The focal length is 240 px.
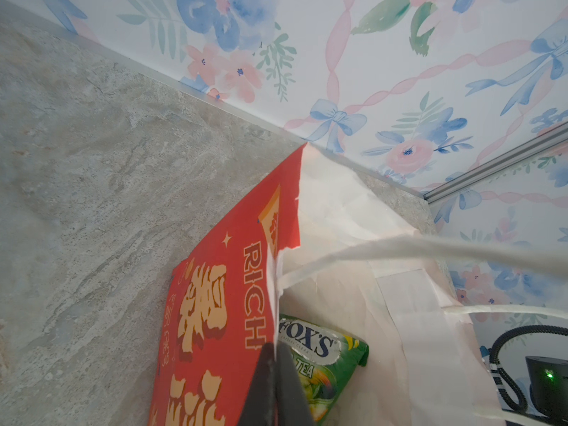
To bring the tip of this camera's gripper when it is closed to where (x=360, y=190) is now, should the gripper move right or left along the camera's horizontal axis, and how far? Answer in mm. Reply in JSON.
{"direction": "right", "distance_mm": 55}

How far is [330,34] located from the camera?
1.378 feet

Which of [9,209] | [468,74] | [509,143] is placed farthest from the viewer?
[509,143]

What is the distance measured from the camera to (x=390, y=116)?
576mm

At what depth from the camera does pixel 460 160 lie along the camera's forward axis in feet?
2.372

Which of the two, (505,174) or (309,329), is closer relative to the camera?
(309,329)

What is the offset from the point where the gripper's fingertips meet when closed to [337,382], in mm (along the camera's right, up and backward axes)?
(52, -93, -125)

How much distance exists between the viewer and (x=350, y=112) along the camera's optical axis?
0.558m

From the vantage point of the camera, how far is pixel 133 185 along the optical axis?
0.330 m

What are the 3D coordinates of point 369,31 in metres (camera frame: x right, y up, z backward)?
(0.146, 0.291, -0.420)

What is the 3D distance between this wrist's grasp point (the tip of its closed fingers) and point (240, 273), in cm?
3.7

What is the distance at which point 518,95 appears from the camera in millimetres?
546

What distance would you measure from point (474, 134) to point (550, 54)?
188mm

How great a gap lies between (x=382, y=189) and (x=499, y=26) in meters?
0.368

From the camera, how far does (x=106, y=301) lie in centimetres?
26.6

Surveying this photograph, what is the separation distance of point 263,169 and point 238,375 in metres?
0.407

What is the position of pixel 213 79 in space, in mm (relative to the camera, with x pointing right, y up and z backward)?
(-139, 244, -470)

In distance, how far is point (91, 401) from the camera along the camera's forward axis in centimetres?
22.8

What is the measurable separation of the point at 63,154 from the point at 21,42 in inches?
6.77

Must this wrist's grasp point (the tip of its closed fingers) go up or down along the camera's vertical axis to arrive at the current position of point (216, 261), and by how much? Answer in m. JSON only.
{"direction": "up", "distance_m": 0.026}

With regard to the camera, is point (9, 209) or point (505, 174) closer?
point (9, 209)

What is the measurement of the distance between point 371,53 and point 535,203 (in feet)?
1.983

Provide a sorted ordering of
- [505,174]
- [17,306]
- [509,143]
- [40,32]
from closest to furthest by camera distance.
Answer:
[17,306] → [40,32] → [509,143] → [505,174]

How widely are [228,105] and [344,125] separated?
0.276 metres

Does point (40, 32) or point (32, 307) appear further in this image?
point (40, 32)

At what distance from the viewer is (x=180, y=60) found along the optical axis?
437mm

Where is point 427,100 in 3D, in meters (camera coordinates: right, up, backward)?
(0.319, 0.233, -0.545)
